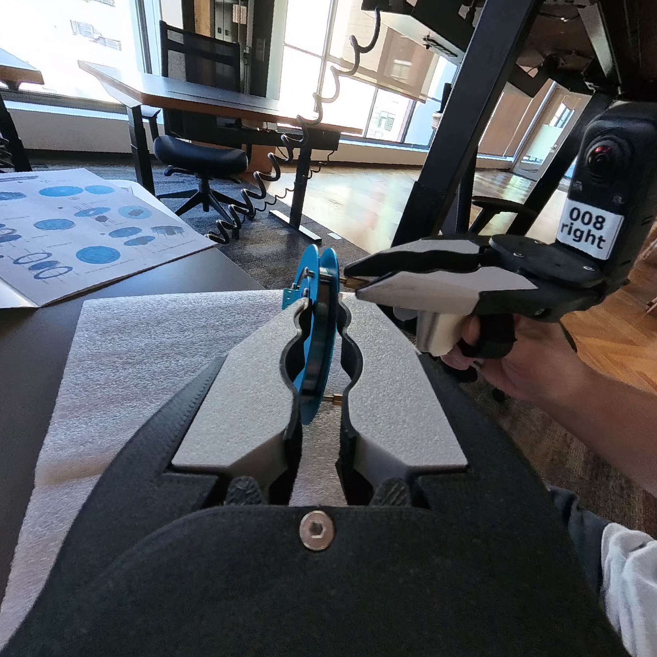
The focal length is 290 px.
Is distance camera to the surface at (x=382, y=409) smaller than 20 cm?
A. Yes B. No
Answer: A
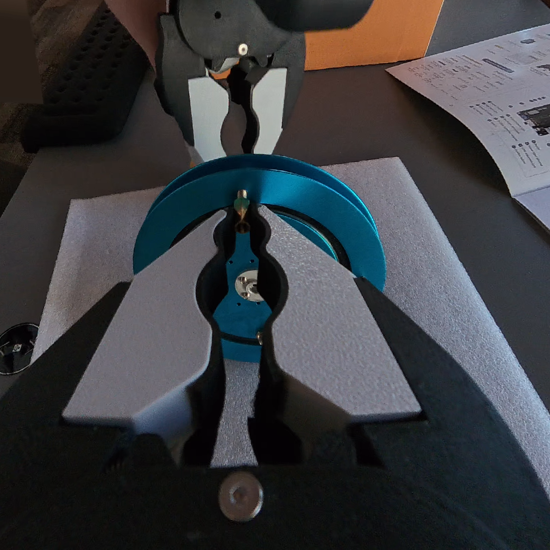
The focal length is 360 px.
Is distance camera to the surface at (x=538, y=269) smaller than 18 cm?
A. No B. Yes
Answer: A
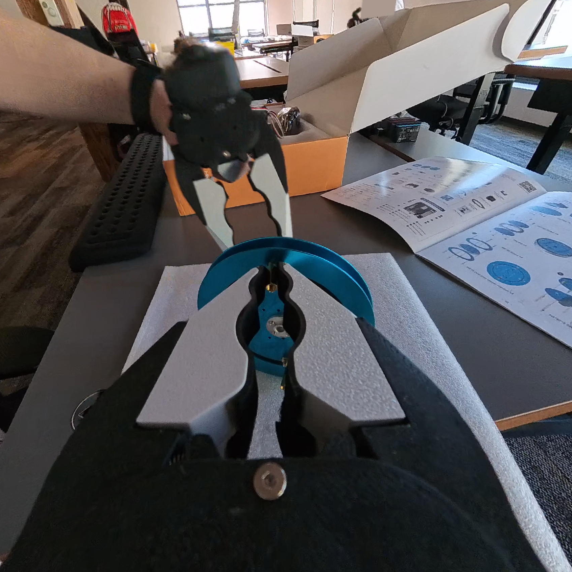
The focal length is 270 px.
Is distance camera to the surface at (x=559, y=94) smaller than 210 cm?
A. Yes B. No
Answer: A
